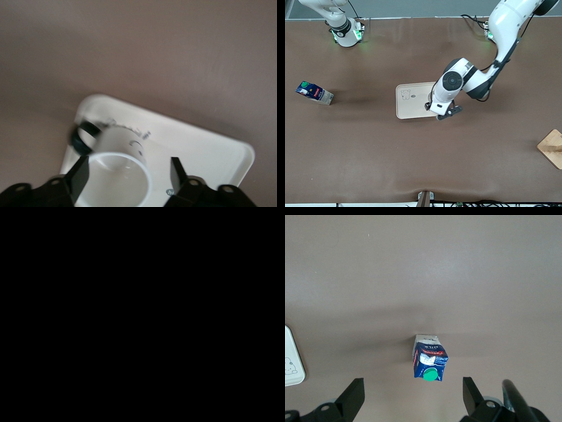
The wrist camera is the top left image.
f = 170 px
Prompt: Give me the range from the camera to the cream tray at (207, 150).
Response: around 280 mm

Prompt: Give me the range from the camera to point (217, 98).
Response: around 262 mm

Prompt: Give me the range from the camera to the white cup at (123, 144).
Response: around 222 mm

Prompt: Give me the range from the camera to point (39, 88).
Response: around 247 mm

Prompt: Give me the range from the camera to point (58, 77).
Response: around 245 mm

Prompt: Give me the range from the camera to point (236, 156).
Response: around 286 mm

